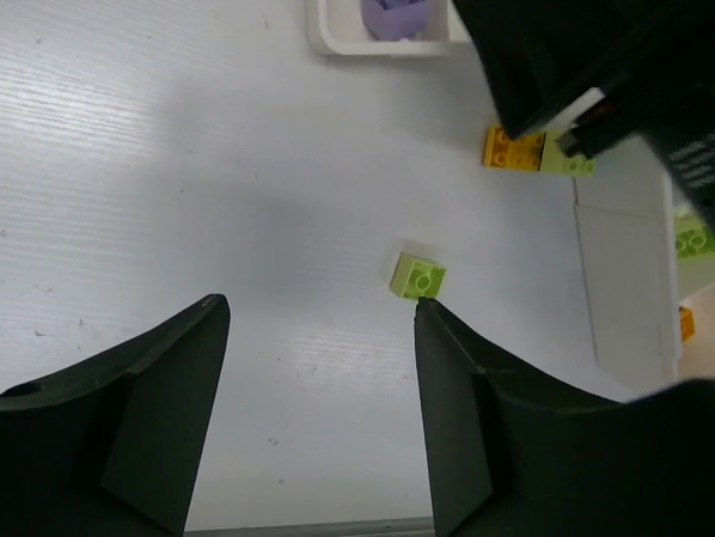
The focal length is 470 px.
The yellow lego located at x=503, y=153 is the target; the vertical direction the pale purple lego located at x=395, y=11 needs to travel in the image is down.
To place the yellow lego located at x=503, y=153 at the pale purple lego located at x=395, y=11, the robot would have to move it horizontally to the left in the image.
